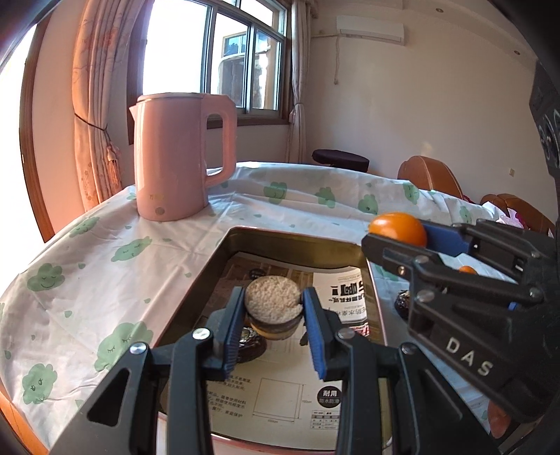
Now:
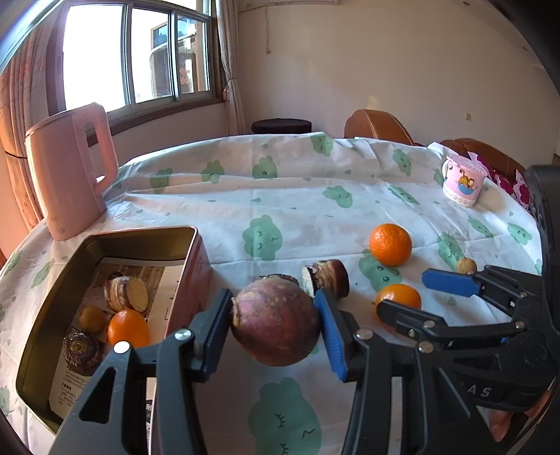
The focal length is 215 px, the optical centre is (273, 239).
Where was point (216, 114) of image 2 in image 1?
[280, 135]
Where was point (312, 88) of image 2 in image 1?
[372, 126]
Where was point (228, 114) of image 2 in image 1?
[291, 137]
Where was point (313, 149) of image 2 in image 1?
[404, 195]
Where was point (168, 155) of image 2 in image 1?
[281, 170]
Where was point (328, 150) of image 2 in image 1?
[415, 199]
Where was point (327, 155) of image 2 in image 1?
[414, 203]
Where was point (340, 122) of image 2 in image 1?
[395, 164]
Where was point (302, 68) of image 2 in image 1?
[366, 104]
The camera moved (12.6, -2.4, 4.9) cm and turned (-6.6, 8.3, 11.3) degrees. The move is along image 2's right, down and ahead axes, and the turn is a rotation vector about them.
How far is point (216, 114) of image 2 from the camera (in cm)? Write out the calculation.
Same point in image 1: (280, 135)
Lens distortion: too large to triangulate
Depth by eye ~ 183.0 cm
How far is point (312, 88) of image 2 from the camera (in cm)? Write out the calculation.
Same point in image 1: (372, 126)
Lens distortion: too large to triangulate
Depth by eye ~ 189.6 cm
